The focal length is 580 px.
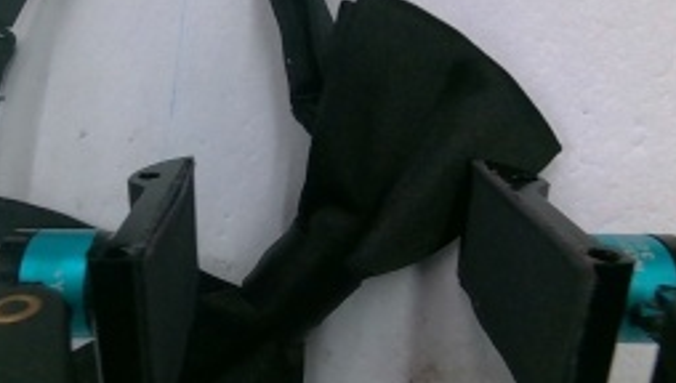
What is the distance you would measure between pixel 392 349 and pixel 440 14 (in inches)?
2.64

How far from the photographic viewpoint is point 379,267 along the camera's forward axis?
0.102m

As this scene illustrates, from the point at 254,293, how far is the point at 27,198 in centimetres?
5.7

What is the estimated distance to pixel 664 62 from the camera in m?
0.116

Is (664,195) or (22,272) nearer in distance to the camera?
(22,272)

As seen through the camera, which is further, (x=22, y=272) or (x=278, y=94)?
(x=278, y=94)

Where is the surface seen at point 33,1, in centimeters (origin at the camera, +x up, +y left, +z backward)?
(4.3, 6.8, -12.1)

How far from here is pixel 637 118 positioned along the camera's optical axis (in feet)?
0.380

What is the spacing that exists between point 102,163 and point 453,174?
72 mm

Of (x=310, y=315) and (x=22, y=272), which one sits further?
(x=310, y=315)

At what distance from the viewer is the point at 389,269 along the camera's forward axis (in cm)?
10.5

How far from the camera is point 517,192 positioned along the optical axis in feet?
0.275

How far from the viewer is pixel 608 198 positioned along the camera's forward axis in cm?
11.5

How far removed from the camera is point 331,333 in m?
0.114

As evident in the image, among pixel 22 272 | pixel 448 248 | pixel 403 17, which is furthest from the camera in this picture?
pixel 448 248

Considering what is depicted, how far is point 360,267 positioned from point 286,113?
0.037 metres

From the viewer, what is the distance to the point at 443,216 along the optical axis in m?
0.095

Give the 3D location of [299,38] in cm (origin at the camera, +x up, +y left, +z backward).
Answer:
(2.9, 0.8, -11.0)

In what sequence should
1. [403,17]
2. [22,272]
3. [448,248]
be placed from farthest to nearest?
[448,248] > [403,17] > [22,272]

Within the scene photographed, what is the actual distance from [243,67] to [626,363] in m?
0.088

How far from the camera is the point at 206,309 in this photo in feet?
0.301

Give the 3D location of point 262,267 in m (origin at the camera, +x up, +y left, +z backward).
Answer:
(-0.013, 0.014, -0.102)

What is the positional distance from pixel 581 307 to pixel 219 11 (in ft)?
0.293
